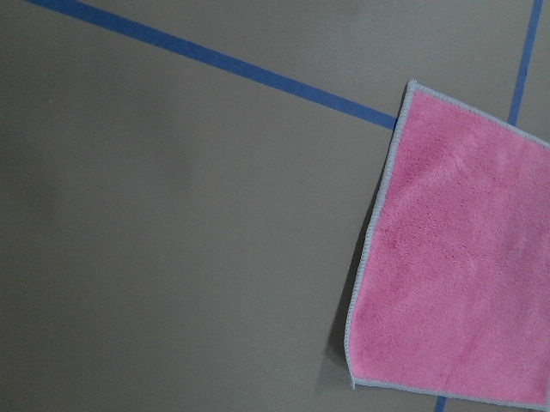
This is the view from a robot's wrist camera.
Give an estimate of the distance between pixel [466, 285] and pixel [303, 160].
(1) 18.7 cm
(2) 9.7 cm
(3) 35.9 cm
(1) 18.7 cm
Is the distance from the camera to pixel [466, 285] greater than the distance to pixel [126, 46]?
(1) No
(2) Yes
(2) Yes
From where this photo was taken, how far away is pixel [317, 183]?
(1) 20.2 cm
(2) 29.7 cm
(2) 29.7 cm
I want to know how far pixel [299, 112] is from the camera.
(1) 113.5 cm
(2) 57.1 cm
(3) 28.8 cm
(3) 28.8 cm
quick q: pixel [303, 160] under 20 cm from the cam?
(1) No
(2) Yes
(1) No
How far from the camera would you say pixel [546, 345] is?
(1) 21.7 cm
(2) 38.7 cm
(2) 38.7 cm
